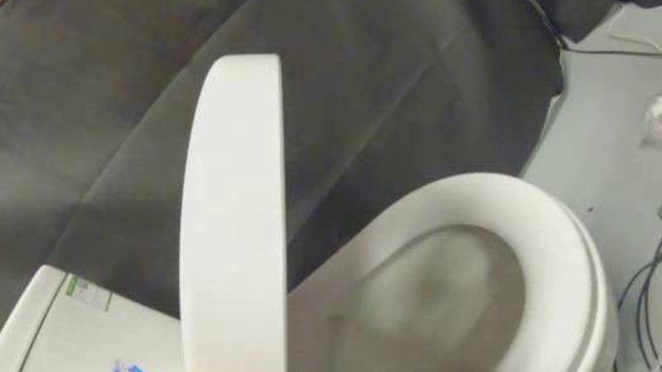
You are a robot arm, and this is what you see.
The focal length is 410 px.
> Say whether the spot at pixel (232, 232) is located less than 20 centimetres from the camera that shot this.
Yes
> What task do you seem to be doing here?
I seem to be raising or lowering the seat or lid of a toilet.
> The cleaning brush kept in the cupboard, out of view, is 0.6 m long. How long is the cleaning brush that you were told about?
The cleaning brush is 0.6 m long.
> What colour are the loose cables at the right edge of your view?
Dark, black or bluish
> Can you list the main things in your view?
A toilet, dark sheeting, cables and a grey floor.
